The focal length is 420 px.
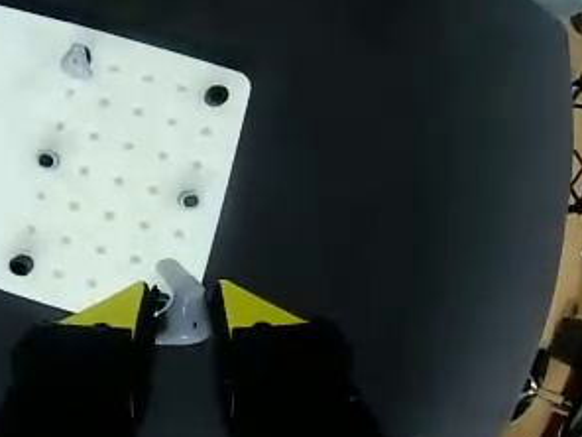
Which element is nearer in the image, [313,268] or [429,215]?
[313,268]

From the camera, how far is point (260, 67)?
0.797ft

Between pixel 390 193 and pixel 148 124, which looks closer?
pixel 148 124

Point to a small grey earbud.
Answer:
(179, 304)

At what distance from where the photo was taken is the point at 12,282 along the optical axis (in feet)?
0.63

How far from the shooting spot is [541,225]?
37.3cm

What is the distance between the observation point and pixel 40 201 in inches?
7.63

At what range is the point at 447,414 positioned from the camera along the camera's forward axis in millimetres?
342

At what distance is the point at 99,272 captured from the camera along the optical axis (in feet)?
0.69

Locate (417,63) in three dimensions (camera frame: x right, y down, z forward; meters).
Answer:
(0.100, -0.111, 0.291)

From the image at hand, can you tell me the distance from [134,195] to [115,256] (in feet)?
0.12

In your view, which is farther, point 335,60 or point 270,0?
point 335,60

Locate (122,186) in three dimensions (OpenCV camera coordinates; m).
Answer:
(-0.090, -0.016, 0.211)

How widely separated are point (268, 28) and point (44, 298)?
0.695 feet

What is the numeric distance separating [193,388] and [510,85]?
0.36 meters

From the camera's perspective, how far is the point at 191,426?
24.8 centimetres

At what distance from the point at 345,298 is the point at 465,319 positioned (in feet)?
0.43

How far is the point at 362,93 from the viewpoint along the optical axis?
0.895 feet
